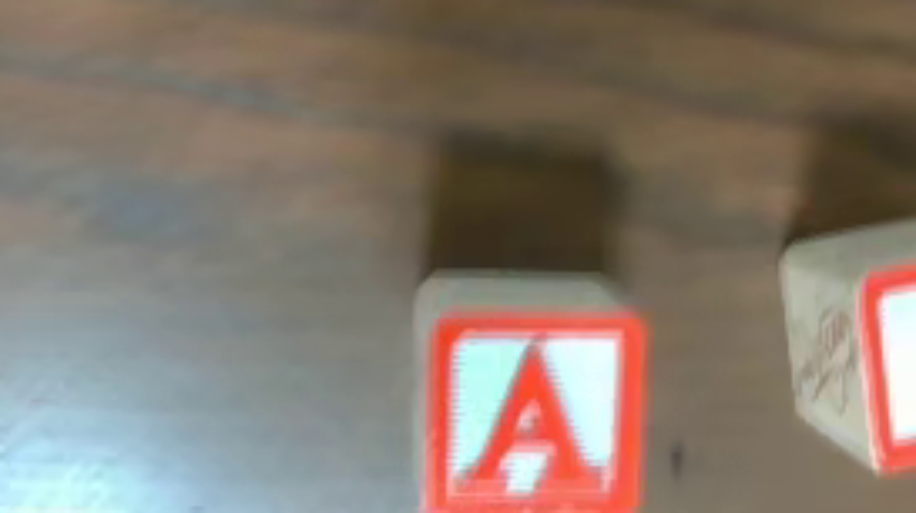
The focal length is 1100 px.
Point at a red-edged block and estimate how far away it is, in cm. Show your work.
Position in the image: (535, 370)
Edges: (427, 420), (642, 420)
Size in the image = 642 - 427 = 215 px
Physical size: about 2.9 cm
Distance from the camera = focal length * physical size / size in the image = 1100 * 2.9 / 215 = 14.8 cm
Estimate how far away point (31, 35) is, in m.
0.158
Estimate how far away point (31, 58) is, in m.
0.159
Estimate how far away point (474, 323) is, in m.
0.144
